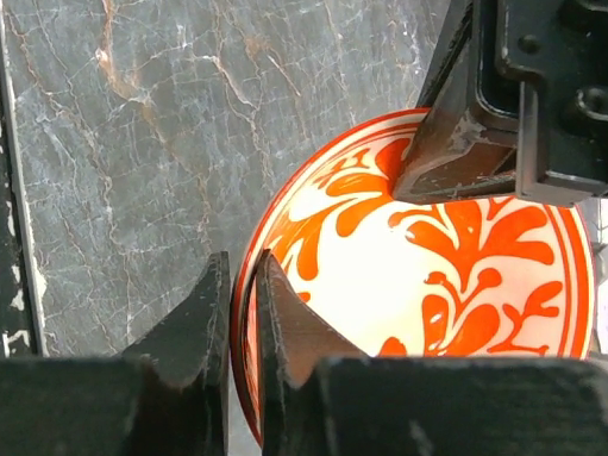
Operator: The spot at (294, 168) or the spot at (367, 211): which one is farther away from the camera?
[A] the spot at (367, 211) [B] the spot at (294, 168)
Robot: B
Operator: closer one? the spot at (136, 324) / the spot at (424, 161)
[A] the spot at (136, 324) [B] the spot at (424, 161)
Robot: B
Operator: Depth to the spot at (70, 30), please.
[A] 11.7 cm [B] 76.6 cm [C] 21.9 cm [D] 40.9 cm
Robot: C
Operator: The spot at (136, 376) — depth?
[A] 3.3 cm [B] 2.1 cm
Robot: A
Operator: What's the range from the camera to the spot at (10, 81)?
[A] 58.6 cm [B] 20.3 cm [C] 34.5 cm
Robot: B
